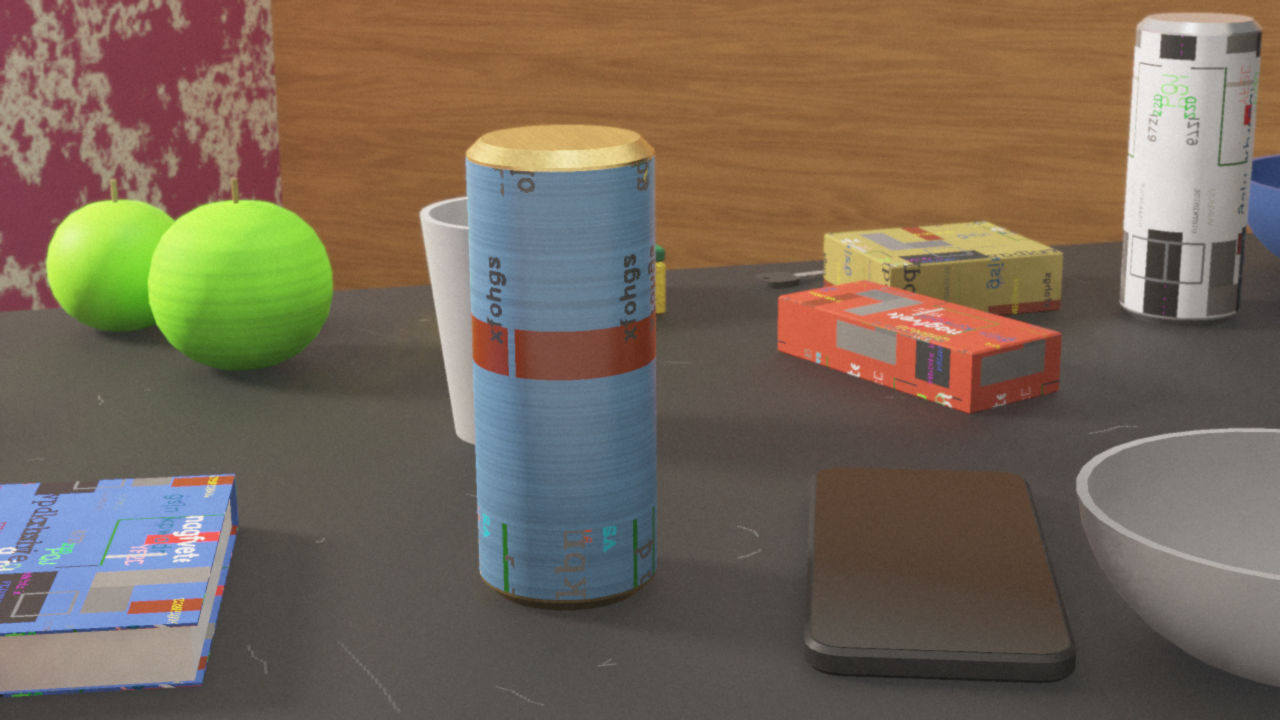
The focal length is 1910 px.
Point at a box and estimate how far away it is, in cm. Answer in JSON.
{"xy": [920, 345], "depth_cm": 74.3}
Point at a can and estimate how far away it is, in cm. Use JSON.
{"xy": [1189, 167], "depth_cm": 82.8}
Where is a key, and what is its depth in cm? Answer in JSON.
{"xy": [784, 279], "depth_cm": 92.9}
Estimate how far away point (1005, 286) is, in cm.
86.7
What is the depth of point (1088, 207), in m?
3.98
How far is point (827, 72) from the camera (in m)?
4.14
